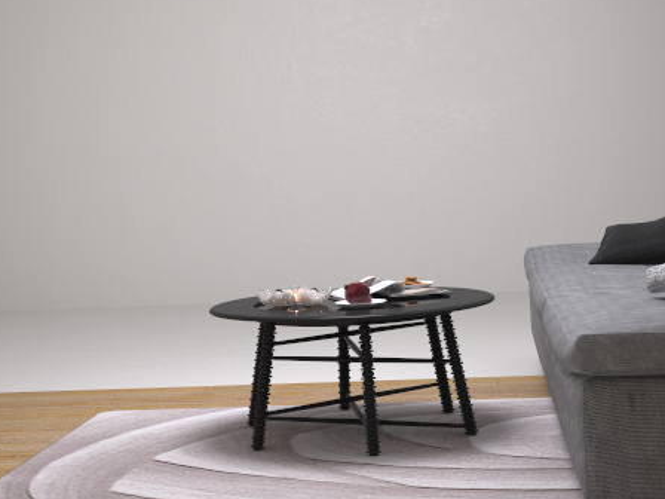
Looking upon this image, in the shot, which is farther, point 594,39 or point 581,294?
point 594,39

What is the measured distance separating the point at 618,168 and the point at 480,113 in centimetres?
101

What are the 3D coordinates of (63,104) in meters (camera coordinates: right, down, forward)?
(-1.92, -1.03, 9.35)

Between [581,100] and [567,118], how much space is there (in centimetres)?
15

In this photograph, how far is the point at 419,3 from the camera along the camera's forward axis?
9.02 m

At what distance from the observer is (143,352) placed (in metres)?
6.84

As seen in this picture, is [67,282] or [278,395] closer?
[278,395]

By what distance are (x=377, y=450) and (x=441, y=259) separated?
516cm

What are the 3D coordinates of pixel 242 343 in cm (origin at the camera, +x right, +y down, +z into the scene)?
(-47, 49, 700)

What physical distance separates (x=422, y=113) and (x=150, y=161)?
76.8 inches

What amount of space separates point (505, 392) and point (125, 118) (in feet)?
16.3

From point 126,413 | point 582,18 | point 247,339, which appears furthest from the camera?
point 582,18

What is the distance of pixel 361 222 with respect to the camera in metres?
9.16

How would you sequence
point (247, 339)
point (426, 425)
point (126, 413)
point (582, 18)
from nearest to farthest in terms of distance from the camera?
point (426, 425) → point (126, 413) → point (247, 339) → point (582, 18)

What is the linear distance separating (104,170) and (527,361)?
439 cm

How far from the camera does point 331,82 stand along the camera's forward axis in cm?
912

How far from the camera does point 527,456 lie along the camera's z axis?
154 inches

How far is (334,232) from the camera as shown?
9.19 metres

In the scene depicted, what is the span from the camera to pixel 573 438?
316cm

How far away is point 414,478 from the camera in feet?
12.1

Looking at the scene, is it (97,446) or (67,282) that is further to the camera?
(67,282)

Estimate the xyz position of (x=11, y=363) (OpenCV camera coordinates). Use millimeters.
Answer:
(-1618, 567, 6698)

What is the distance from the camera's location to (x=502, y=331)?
22.8ft
